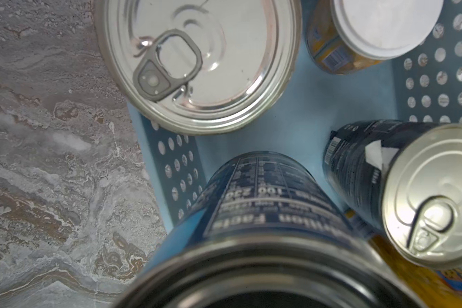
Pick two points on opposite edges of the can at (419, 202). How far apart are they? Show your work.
Real size ~ 6.9 cm
Edge pixels: (416, 263), (424, 123)
Size in pixels = sqrt((424 - 416)**2 + (263 - 123)**2) = 140 px
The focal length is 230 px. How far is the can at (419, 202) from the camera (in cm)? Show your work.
Depth = focal length * real size / size in pixels = 230 * 6.9 / 140 = 11.3 cm
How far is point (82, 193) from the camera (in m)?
0.219
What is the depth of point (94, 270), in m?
0.234
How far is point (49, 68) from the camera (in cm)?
19.8
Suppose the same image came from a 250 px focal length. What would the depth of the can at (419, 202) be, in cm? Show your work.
Depth = focal length * real size / size in pixels = 250 * 6.9 / 140 = 12.3 cm
